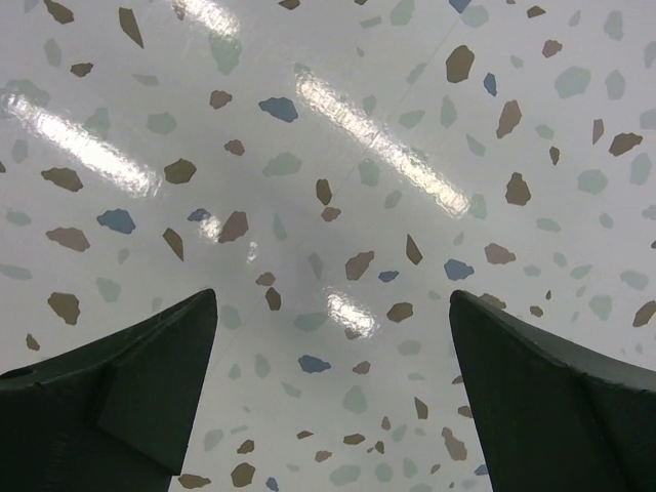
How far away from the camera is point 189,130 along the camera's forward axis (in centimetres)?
20.3

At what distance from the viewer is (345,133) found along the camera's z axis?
213 millimetres

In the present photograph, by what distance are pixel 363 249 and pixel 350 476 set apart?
0.508 ft

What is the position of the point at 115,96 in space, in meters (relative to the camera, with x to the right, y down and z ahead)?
(-0.108, -0.076, 0.195)

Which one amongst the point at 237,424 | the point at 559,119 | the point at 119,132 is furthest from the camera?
the point at 237,424

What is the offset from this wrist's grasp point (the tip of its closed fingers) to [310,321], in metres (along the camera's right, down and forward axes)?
(-0.014, 0.022, 0.086)

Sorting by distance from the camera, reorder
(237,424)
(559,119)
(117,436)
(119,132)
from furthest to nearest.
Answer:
(237,424)
(559,119)
(119,132)
(117,436)

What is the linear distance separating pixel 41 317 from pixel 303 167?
16.4cm

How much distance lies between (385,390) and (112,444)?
0.195 metres

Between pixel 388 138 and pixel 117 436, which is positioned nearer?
pixel 117 436

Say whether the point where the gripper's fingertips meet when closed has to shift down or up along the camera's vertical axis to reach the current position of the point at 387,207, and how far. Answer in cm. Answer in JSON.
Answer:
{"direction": "up", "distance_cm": 4.3}

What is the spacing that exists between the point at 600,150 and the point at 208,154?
22.0 cm

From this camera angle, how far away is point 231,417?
245 mm

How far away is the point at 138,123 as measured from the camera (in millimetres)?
199

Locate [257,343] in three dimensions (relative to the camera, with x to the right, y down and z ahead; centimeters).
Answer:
(-4.6, 5.3, 23.5)

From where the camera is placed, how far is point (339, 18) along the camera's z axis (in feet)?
0.652

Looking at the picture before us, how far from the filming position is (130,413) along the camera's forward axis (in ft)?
0.287

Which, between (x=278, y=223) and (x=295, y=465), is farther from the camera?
(x=295, y=465)

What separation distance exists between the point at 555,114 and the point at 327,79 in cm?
12.9

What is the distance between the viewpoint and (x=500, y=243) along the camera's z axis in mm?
238

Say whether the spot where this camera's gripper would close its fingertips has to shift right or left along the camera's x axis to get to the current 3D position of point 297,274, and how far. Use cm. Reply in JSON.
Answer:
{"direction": "left", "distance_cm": 2.0}

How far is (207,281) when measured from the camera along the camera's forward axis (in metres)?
0.223

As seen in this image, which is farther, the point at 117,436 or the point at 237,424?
the point at 237,424

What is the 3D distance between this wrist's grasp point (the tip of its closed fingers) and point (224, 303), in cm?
10.0

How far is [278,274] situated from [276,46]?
11.8 cm

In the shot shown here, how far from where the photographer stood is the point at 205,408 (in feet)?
0.792

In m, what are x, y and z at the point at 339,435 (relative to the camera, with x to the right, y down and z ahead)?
(0.002, 0.117, 0.257)
